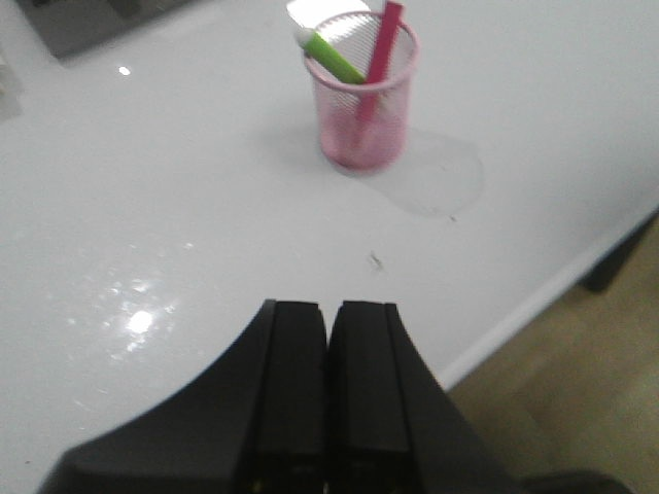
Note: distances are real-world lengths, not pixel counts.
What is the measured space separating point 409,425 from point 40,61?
24.13 inches

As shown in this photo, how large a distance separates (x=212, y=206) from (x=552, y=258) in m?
0.280

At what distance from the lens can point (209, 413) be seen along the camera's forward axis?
2.87 inches

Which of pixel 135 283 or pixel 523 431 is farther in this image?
pixel 523 431

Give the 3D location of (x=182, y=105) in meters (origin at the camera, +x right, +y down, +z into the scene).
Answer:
(-0.147, -0.118, 0.504)

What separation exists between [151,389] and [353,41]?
31.0 cm

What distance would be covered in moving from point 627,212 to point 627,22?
0.248 meters

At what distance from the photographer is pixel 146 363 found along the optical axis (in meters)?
0.364

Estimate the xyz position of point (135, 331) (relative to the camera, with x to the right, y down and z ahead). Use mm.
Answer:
(-145, 80, 377)

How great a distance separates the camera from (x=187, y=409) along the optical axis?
0.074 meters

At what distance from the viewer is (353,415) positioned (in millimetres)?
77

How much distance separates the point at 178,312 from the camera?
384 millimetres

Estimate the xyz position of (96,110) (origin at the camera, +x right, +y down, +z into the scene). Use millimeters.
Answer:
(-233, -113, 506)

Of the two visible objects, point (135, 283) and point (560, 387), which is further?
point (560, 387)

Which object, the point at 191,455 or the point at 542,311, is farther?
the point at 542,311

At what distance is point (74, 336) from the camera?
378mm

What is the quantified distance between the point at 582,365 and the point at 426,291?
2.974ft

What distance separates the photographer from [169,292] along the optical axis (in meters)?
0.393

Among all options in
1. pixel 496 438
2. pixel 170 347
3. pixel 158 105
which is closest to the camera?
pixel 170 347

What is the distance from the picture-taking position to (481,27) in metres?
0.542

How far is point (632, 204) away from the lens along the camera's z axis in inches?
16.35

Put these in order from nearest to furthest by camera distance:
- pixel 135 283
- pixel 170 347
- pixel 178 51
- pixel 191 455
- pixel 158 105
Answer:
pixel 191 455 < pixel 170 347 < pixel 135 283 < pixel 158 105 < pixel 178 51

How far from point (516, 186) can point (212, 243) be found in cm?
25.9
